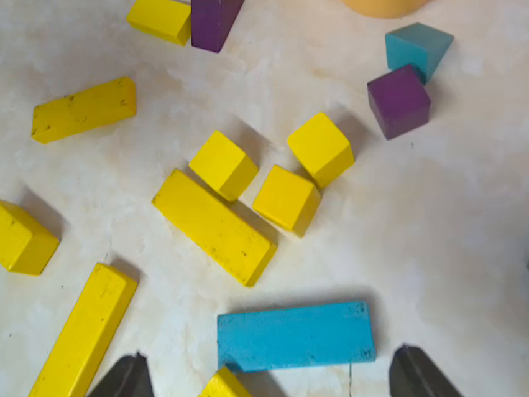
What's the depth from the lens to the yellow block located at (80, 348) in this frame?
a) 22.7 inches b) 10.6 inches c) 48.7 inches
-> b
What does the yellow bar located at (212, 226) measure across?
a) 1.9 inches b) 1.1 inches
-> b
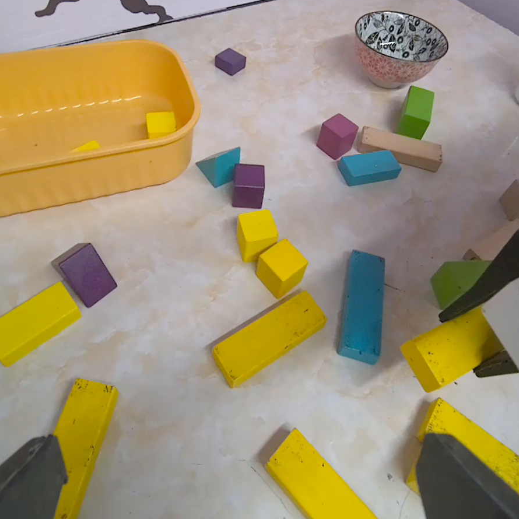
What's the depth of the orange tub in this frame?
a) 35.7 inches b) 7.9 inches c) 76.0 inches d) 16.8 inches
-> d
